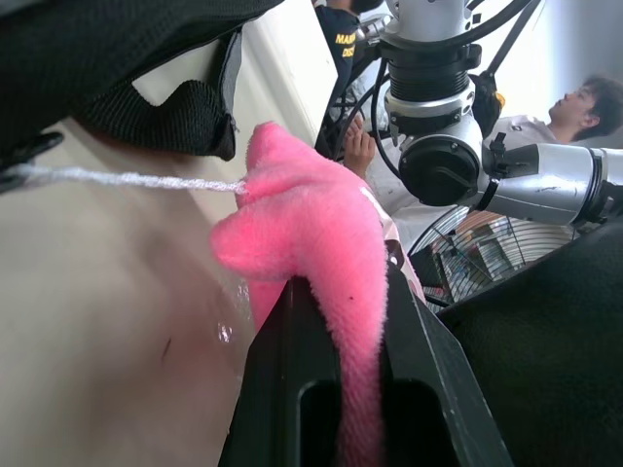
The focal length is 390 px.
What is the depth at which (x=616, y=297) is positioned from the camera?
218 mm

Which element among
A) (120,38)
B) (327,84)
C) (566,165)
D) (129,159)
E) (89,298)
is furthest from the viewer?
(327,84)

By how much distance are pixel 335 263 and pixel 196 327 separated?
0.078 metres

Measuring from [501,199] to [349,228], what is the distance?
0.303 meters

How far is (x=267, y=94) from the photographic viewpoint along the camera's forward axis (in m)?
0.296

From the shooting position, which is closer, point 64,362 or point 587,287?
point 64,362

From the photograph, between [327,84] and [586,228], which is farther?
[327,84]

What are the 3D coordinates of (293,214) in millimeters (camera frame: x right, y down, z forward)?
(-3, -4, 73)

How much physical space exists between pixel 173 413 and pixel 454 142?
27.0 centimetres

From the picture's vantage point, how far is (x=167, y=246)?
0.404ft

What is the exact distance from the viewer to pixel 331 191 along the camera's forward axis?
73 mm

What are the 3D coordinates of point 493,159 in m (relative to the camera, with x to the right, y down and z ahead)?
(0.155, -0.065, 0.320)

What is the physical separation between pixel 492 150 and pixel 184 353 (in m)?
0.304

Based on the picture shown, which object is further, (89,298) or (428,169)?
(428,169)

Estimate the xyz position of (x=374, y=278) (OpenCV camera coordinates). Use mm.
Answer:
(11, 7, 64)

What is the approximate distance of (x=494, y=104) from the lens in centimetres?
33.0

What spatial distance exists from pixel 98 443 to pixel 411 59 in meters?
0.278

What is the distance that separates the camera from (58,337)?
8.3 centimetres

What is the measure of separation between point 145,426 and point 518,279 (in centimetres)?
25.2

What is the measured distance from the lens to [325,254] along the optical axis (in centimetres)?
6.6

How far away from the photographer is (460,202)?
330mm

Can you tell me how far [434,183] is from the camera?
0.318 meters

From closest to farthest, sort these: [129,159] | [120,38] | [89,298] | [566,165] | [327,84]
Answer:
[120,38] < [89,298] < [129,159] < [566,165] < [327,84]
